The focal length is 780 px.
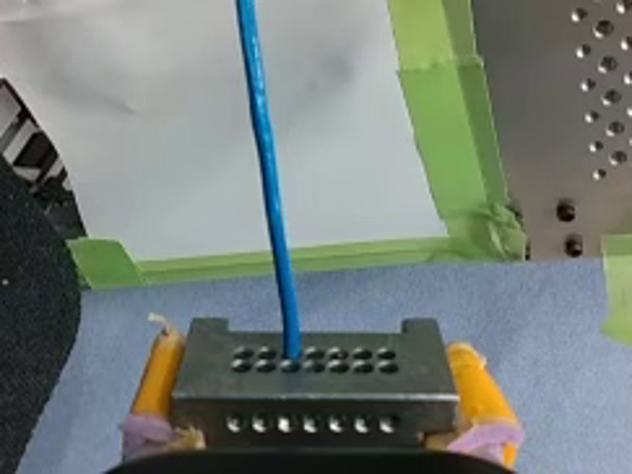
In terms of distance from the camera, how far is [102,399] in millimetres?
701

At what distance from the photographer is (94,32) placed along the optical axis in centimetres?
45.8

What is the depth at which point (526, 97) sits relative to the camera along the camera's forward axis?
1.345ft

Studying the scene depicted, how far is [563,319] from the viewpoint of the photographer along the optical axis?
63.7 centimetres

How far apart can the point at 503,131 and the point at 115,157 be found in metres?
0.254

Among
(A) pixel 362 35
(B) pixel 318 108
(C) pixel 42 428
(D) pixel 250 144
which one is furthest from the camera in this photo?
(C) pixel 42 428

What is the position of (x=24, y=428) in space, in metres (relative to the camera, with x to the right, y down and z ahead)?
(-0.200, 0.131, 0.535)

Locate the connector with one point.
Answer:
(316, 368)

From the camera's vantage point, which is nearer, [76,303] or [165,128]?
[165,128]

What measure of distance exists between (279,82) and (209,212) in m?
0.127

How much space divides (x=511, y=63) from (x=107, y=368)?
45.5cm

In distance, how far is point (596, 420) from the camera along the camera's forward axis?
66.4 centimetres

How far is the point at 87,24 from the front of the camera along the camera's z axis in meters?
0.456

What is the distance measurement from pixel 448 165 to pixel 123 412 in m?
0.404

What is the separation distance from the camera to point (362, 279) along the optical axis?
0.643 m

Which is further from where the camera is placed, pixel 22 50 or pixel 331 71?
pixel 22 50

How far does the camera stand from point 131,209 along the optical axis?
550 mm

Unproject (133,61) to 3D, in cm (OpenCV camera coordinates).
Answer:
(-10.7, -10.3, 46.1)
